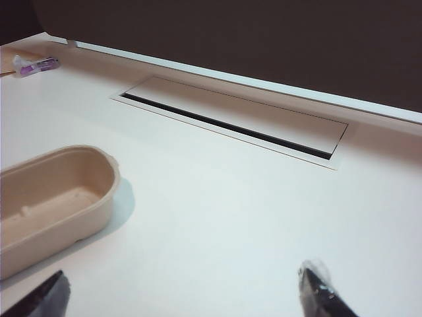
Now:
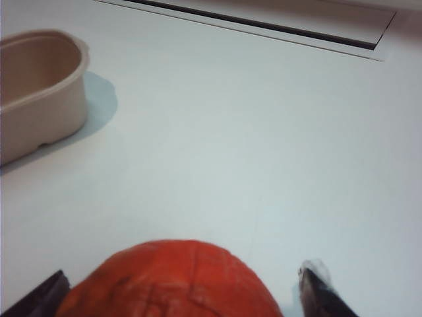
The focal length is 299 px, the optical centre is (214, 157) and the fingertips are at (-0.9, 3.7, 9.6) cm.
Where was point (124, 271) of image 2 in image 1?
out of view
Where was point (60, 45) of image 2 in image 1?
[95, 158]
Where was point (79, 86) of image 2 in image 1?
[111, 197]
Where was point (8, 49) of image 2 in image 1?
[52, 160]
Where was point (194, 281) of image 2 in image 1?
out of view
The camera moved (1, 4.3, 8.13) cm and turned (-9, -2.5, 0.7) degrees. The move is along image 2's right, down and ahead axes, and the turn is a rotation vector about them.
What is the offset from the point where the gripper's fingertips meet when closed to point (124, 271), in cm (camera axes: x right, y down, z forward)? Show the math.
In image 1: out of view, so can't triangulate
Estimated depth ≈ 9.1 cm
Right of the camera = (x − centre x) × depth / focal length = (124 − 214) × 9.1 / 299 = -2.7 cm
Down from the camera = (y − centre y) × depth / focal length = (271 − 157) × 9.1 / 299 = 3.5 cm
From the fingertips = (right, down, depth) − fingertips = (-2.7, 3.5, 9.1) − (-0.9, 3.7, 9.6) = (-1.8, -0.2, -0.5) cm
Between the fingers? yes
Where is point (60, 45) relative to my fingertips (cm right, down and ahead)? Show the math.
In image 1: (95, 158)
Lens distortion: small
With the camera's turn undone = (95, 158) rotated by (9, 2.5, -0.7) degrees = (108, 112)
Parallax in y = 112 − 45 = 67 px
Pixels from centre = 112 − 157 = -45 px
Depth = (focal length × move down − pixels from centre × move ahead) / parallax = (299 × 4.3 − (-45) × 8.13) / 67 = (1285.7 − (-365.85)) / 67 = 1651.55 / 67 = 24.6 cm
Right of the camera = (x − centre x) × depth / focal length = (60 − 214) × 24.6 / 299 = -12.7 cm
Down from the camera = (y − centre y) × depth / focal length = (45 − 157) × 24.6 / 299 = -9.2 cm
From the fingertips = (right, down, depth) − fingertips = (-12.7, -9.2, 24.6) − (-0.9, 3.7, 9.6) = (-11.8, -12.9, 15.0) cm
Between the fingers? no
